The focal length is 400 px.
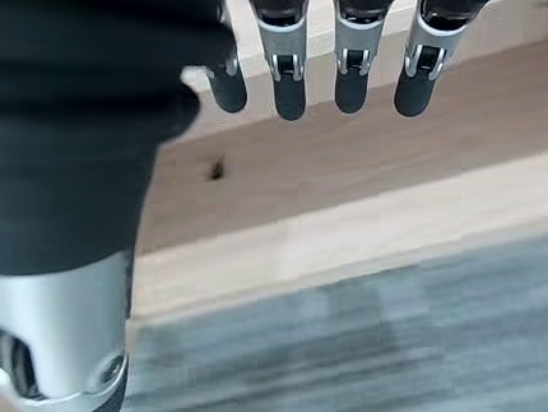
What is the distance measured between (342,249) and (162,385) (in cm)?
36.9

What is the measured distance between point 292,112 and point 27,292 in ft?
0.450

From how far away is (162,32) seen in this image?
2.27 inches

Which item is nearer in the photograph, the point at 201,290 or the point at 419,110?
the point at 419,110

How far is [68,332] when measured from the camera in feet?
0.273

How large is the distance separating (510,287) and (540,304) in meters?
0.045

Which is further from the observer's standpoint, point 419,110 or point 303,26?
point 419,110

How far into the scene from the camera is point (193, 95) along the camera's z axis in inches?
2.90

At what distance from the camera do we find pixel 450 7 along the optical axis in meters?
0.089

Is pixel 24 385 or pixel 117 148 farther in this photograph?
pixel 24 385

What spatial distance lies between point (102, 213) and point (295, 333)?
629mm

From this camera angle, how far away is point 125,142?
0.064 meters

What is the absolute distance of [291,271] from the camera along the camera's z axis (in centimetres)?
64.6

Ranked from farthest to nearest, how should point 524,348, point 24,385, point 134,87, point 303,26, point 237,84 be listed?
1. point 524,348
2. point 237,84
3. point 303,26
4. point 24,385
5. point 134,87

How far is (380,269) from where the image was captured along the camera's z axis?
2.217 feet

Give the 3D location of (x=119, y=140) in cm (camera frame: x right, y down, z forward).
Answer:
(-2.4, -1.0, 6.2)

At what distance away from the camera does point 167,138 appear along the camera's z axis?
7.5 cm

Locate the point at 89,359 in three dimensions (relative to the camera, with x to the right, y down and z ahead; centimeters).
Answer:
(-4.2, 3.5, 9.2)

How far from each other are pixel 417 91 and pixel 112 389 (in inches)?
5.59

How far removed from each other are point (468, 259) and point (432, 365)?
0.183 metres

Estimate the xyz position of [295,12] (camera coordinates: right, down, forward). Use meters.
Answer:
(0.006, -0.055, 0.114)

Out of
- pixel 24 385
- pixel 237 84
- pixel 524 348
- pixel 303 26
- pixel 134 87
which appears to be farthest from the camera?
pixel 524 348

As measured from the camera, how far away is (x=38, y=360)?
86 mm
